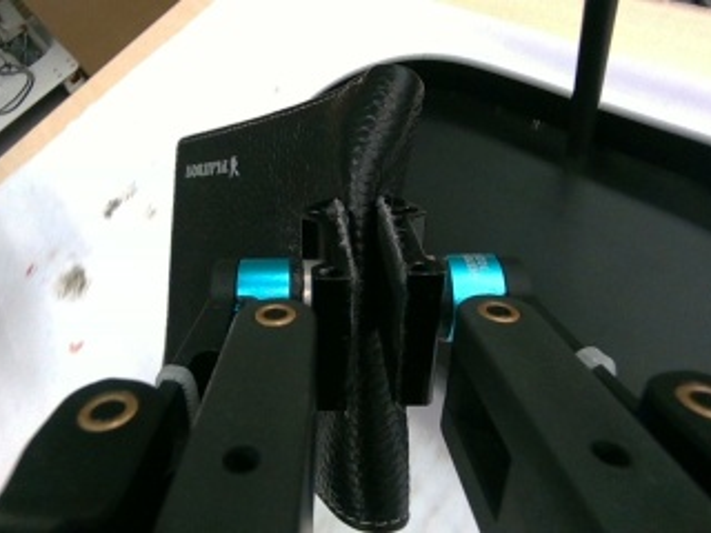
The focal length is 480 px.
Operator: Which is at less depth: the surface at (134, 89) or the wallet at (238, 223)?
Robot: the wallet at (238, 223)
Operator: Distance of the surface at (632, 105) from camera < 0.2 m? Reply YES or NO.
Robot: NO
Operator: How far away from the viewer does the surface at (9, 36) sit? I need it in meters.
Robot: around 1.667 m
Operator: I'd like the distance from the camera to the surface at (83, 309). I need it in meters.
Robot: around 0.314 m
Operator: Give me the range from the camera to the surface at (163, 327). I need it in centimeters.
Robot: around 28.7 cm
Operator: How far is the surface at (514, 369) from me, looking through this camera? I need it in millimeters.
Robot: around 67 mm
